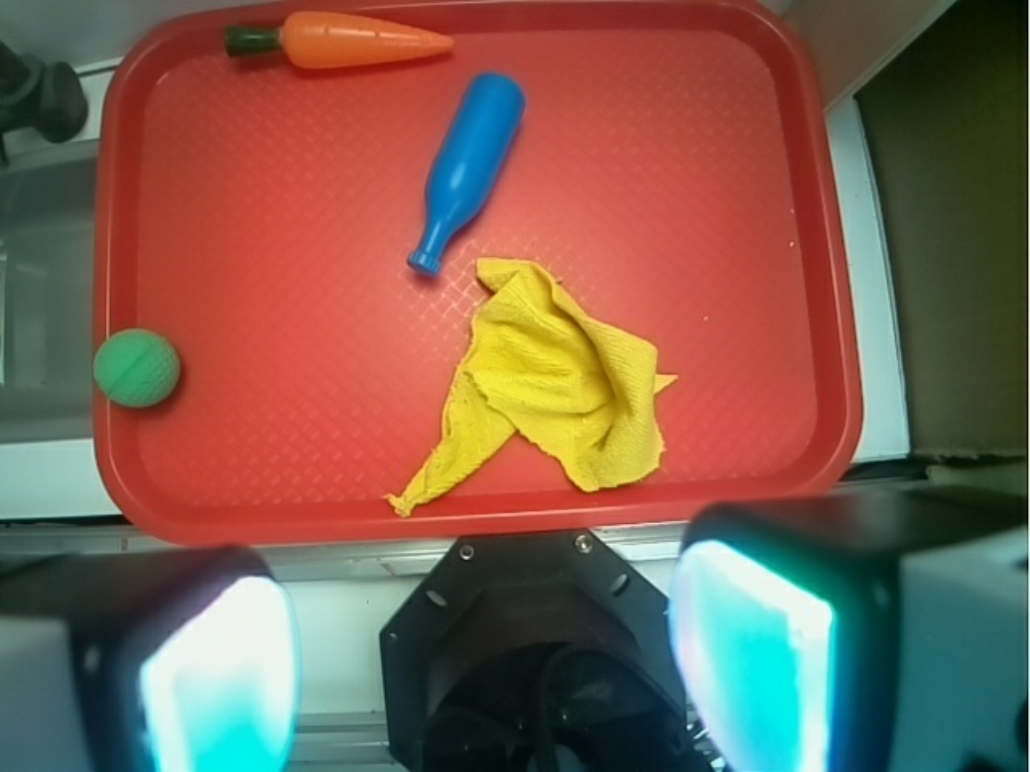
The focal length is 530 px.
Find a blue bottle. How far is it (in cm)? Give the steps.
Location: (469, 166)
Edges: (433, 161), (492, 188)
Size in the image = √((492 − 433)² + (188 − 161)²) = 65 px
True size ≈ 3.4 cm
Distance from the camera = focal length × true size ÷ size in the image = 530 × 3.4 ÷ 65 = 27.7 cm
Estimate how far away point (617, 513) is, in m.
0.28
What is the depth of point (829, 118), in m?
0.32
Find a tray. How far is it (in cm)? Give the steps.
Location: (292, 500)
Edges: (93, 280), (842, 248)
Size in the image = √((842 − 93)² + (280 − 248)²) = 750 px
True size ≈ 42.2 cm
Distance from the camera = focal length × true size ÷ size in the image = 530 × 42.2 ÷ 750 = 29.8 cm
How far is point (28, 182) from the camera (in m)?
0.31
